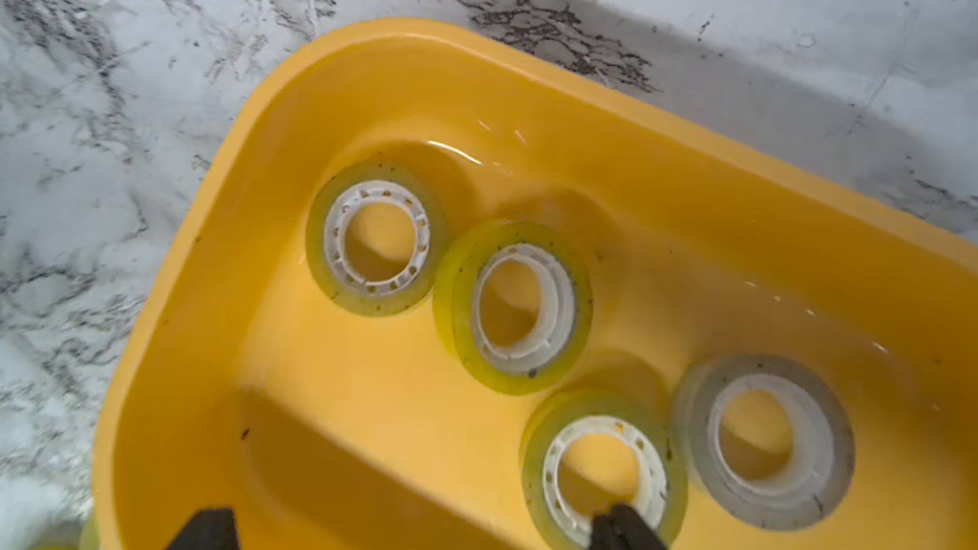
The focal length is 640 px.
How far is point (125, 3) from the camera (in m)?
0.261
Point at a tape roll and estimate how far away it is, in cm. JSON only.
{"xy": [527, 364], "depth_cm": 20.0}
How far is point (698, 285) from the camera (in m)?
0.216
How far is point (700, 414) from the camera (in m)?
0.194
